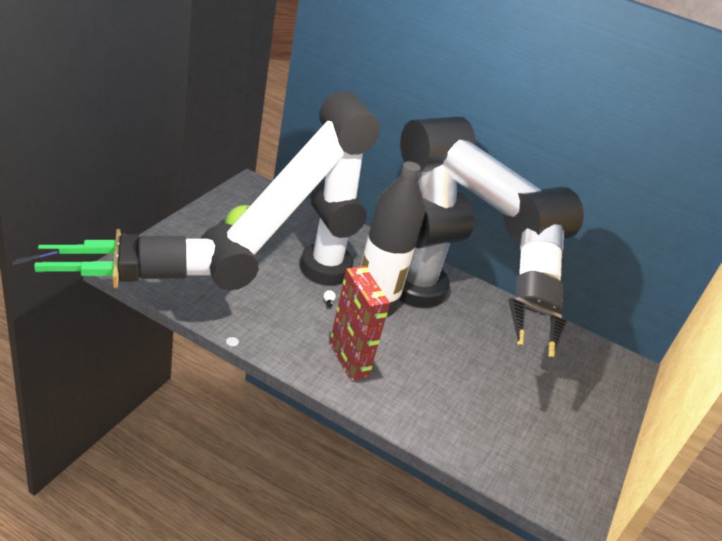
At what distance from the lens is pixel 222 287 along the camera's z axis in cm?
125.7

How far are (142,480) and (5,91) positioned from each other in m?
1.155

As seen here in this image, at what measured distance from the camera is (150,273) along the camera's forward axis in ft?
4.012

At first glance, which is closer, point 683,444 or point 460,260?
point 683,444

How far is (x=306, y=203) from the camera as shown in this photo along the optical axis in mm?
1691

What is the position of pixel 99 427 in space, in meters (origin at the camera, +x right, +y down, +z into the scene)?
(-0.729, 0.436, 2.076)

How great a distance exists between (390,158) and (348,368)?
0.632 meters

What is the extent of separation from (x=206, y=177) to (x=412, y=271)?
137.2cm

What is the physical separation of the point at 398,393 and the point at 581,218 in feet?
1.474

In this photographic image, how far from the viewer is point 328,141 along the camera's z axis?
1270mm

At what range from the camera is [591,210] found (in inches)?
61.42

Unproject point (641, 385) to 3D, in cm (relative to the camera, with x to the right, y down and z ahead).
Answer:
(53.3, 21.9, 141.9)

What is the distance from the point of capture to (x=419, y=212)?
1.297 meters

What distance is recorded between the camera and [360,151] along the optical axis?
129.9 cm

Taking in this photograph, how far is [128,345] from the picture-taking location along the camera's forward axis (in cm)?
202.4

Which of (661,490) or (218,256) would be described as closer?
(661,490)

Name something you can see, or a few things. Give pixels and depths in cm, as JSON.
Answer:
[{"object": "plug", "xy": [32, 258], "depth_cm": 119.4}, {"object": "bulb", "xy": [329, 298], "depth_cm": 141.7}]

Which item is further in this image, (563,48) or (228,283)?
(563,48)
